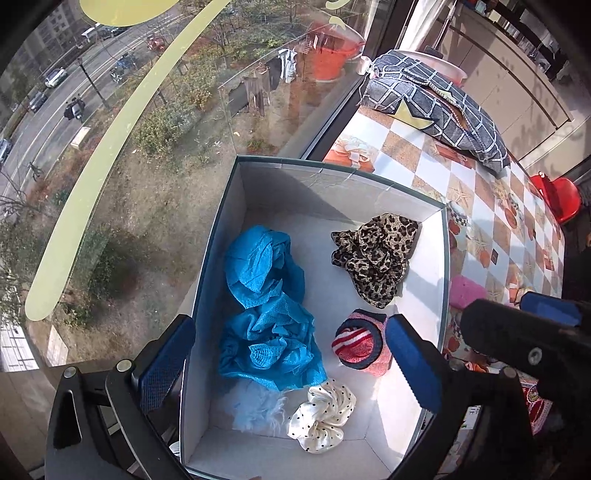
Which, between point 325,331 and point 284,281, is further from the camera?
point 325,331

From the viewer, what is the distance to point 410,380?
7.7 centimetres

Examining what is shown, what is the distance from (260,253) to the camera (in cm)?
17.5

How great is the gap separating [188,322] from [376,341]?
17.3cm

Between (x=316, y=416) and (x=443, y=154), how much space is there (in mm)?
444

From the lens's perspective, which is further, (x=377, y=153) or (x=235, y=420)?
(x=377, y=153)

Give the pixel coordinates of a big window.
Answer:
(148, 155)

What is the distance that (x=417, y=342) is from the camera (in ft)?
0.266

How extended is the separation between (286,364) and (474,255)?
33.1cm

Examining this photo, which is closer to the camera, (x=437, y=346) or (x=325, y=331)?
(x=437, y=346)

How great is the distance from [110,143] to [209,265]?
11.7 centimetres

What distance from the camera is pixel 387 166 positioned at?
298mm

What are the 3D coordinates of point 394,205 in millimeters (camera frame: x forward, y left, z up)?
(210, -107, 47)

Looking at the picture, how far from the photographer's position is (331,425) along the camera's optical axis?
0.624 feet

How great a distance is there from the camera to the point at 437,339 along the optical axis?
0.513 feet

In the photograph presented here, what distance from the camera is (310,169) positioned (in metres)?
0.187

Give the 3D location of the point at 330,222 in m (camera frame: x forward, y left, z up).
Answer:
(0.269, -0.048, 0.035)

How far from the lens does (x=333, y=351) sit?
0.235 meters
